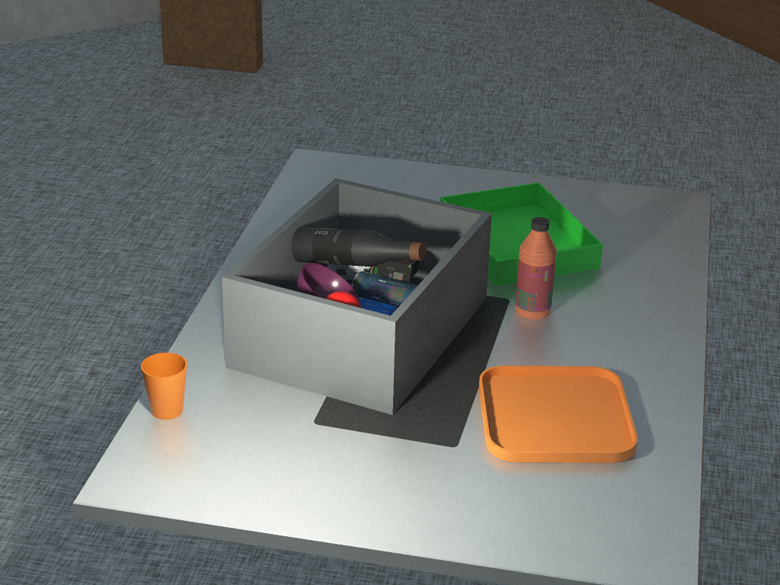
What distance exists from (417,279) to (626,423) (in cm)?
52.6

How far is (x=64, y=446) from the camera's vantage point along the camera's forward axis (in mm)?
3297

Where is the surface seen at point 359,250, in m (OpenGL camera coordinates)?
(-0.049, 0.068, -2.395)

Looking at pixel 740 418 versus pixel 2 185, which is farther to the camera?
pixel 2 185

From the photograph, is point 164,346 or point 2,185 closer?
point 164,346

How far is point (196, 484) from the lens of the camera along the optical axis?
2.112m

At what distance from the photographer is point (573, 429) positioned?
2.244 m

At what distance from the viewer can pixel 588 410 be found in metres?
2.291

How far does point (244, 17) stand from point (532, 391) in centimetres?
312.5

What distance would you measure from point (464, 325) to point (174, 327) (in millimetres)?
1419

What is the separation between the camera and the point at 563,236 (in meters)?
2.791

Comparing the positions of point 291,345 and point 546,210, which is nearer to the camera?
point 291,345

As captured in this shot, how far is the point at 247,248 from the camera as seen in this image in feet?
8.948

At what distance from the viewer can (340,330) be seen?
88.15 inches

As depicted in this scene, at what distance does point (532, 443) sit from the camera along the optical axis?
7.253 feet

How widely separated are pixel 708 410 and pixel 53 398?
5.118 feet

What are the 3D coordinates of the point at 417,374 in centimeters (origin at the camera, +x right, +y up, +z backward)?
(4.5, -13.1, -233.9)
